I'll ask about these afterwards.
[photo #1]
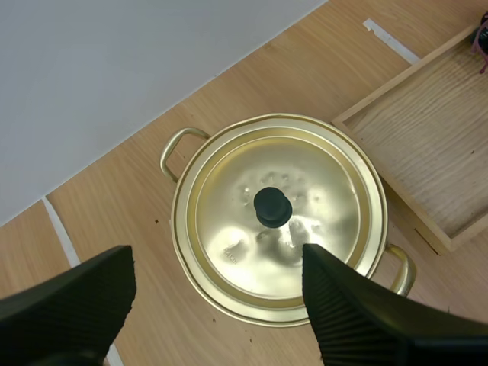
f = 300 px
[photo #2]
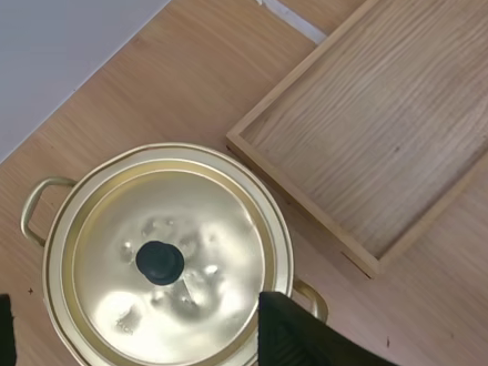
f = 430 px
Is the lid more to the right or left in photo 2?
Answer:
left
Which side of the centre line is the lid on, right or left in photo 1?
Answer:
right
